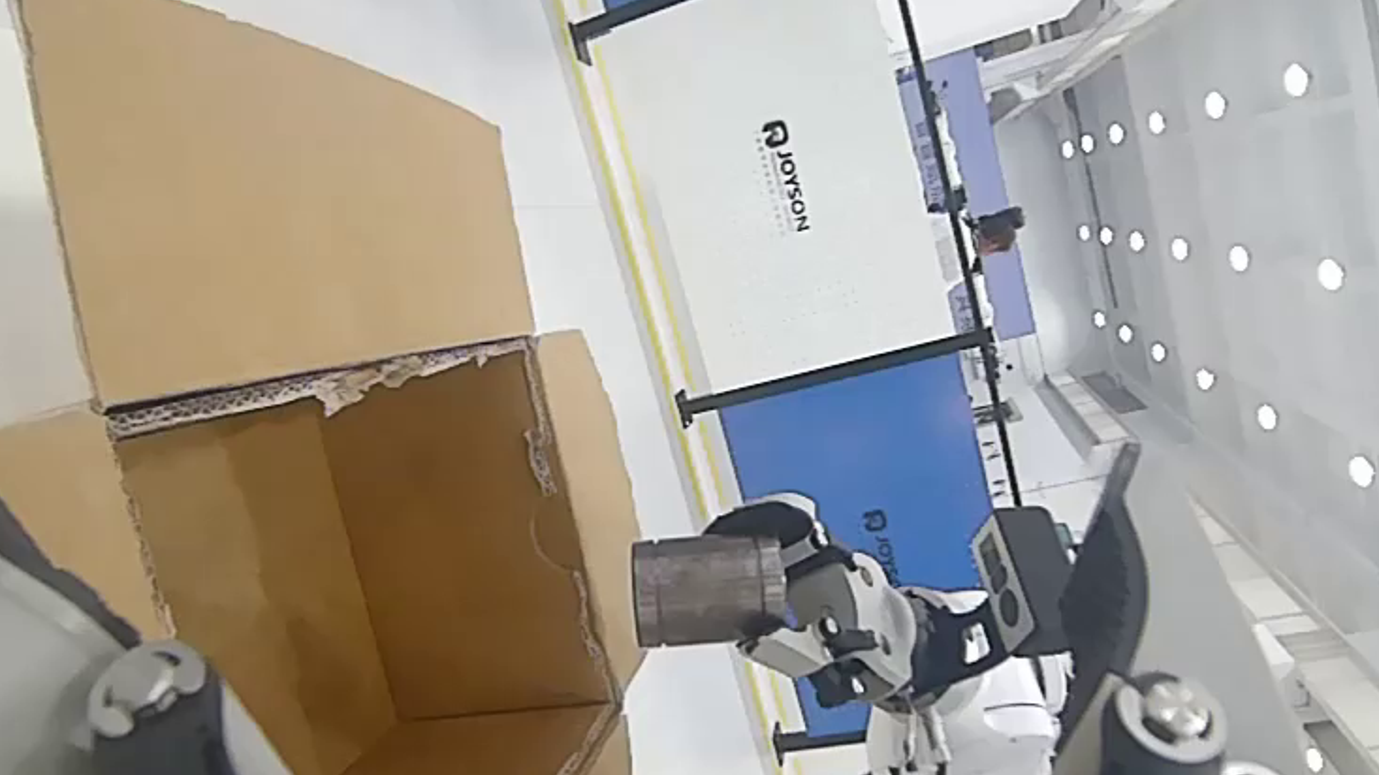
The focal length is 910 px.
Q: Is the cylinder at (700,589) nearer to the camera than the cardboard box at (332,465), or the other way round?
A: The cylinder.
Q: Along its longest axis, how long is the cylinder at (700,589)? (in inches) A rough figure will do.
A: 3 inches.
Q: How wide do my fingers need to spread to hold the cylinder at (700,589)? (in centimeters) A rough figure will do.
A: 5 centimeters.
